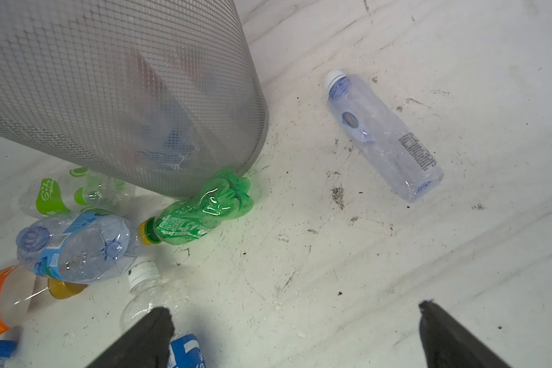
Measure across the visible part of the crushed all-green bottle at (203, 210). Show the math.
Physical span ≈ 13.0 cm
Edges: (157, 243), (248, 181)
Apparent span = √((248 - 157)² + (243 - 181)²) = 110 px
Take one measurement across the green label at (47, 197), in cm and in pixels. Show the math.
Physical span ≈ 4.6 cm
Edges: (41, 182), (54, 214)
Apparent span = √((54 - 41)² + (214 - 182)²) = 35 px
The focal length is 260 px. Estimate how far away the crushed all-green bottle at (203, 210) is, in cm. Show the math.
Distance = focal length · physical span / apparent span = 260 · 13.0 / 110 = 30.7 cm
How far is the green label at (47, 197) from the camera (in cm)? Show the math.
Distance = focal length · physical span / apparent span = 260 · 4.6 / 35 = 34.2 cm
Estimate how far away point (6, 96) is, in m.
0.14
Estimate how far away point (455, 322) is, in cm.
7.9
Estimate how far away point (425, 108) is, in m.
0.35
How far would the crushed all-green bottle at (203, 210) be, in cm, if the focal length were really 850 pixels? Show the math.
Distance = focal length · physical span / apparent span = 850 · 13.0 / 110 = 100.5 cm
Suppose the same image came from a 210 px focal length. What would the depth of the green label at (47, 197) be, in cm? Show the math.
Distance = focal length · physical span / apparent span = 210 · 4.6 / 35 = 27.6 cm
